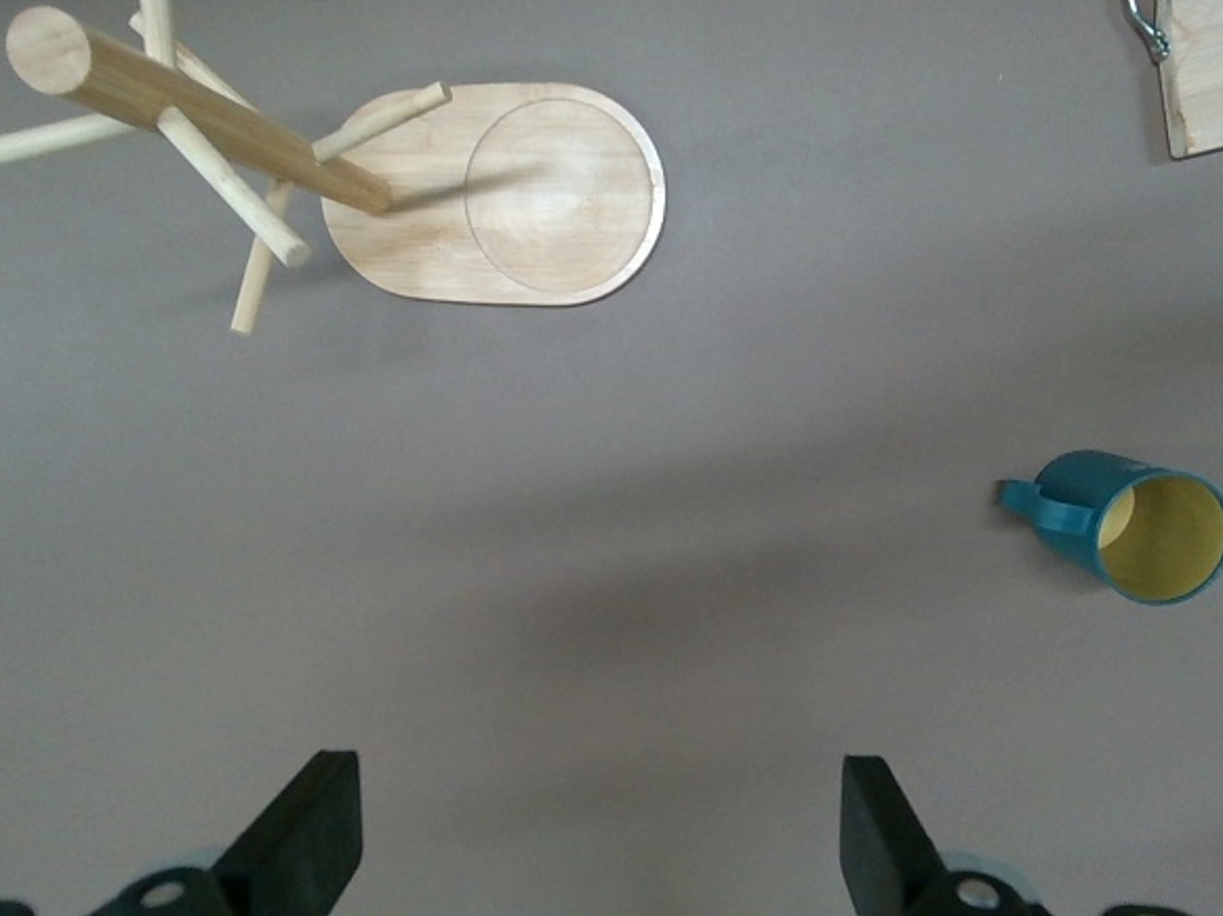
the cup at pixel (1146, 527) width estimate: 68 millimeters
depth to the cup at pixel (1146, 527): 516 millimeters
